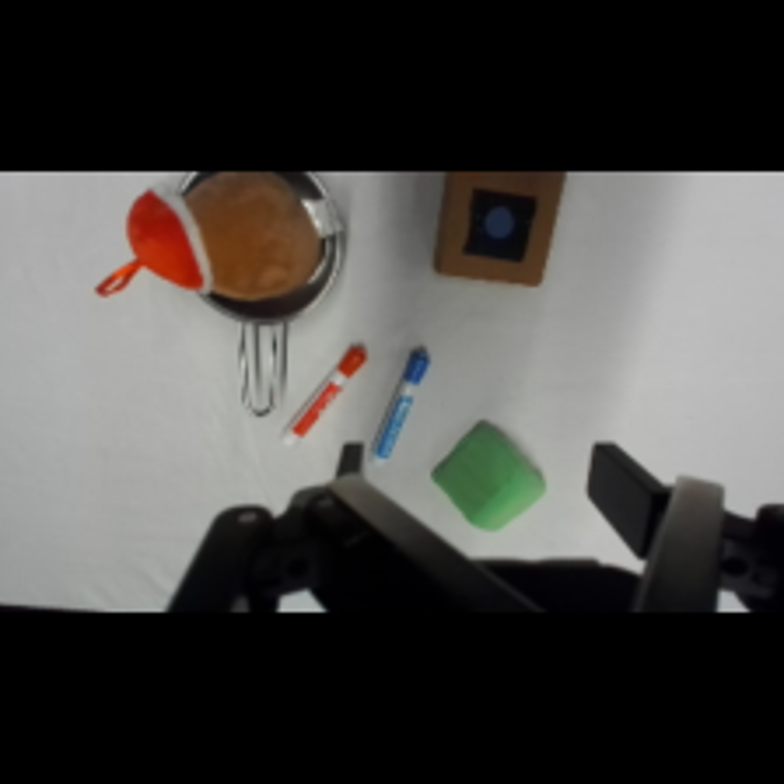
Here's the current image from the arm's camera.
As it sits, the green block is 5 centimetres tall.
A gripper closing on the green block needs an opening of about 9 centimetres.
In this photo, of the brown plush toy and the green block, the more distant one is the green block.
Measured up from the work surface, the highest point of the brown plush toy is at 9 centimetres.
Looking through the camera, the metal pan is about 36 centimetres away.
